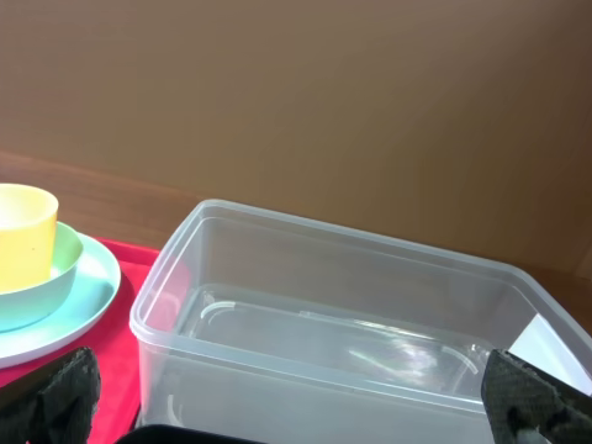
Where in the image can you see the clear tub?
[369,333]

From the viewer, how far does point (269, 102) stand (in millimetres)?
552

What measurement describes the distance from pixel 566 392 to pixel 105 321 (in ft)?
1.123

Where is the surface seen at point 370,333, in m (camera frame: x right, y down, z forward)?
(0.074, 0.111, 0.399)

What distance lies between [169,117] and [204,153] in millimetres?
69

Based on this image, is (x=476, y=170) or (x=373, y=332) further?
(x=476, y=170)

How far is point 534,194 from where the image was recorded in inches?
23.70

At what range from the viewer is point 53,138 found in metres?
0.582

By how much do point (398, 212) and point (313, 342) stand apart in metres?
0.312

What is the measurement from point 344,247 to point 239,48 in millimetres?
317

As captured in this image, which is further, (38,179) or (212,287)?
(38,179)

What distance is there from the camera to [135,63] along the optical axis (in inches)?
21.00

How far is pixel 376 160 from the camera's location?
58.5 cm

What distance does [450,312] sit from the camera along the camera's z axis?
0.398 meters

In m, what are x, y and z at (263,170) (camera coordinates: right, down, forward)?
(-0.049, -0.076, 0.596)

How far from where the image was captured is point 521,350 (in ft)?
1.148

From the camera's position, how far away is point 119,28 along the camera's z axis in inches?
20.29

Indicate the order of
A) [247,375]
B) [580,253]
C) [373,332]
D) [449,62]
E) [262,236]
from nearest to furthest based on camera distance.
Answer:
1. [247,375]
2. [262,236]
3. [373,332]
4. [449,62]
5. [580,253]
